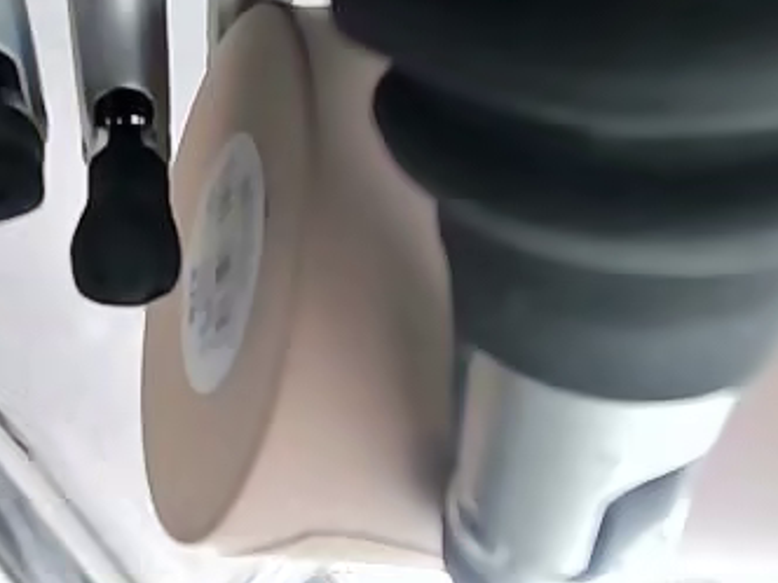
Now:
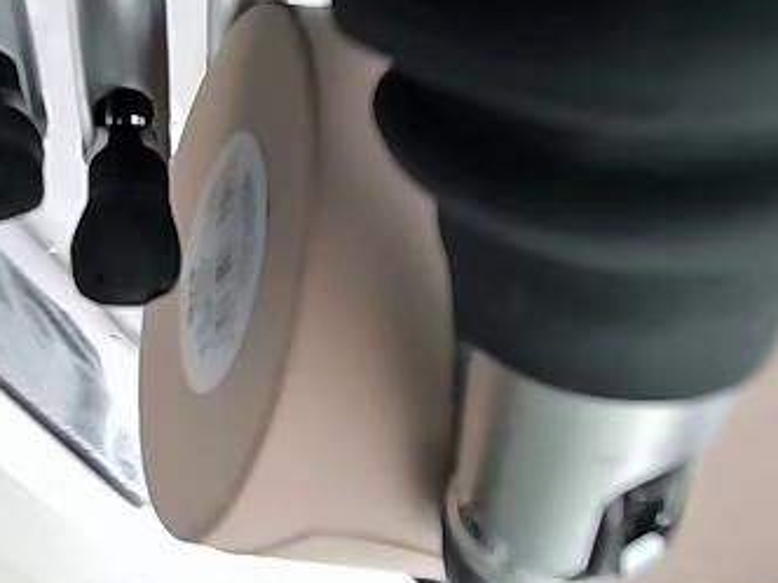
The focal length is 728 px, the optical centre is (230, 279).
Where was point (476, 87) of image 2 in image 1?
on the gripper
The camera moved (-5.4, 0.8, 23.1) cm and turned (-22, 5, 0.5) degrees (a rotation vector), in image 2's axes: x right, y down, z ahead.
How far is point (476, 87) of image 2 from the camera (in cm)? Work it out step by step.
In image 1: it moves with the camera, so can't triangulate
Depth by eye ≈ 6.2 cm
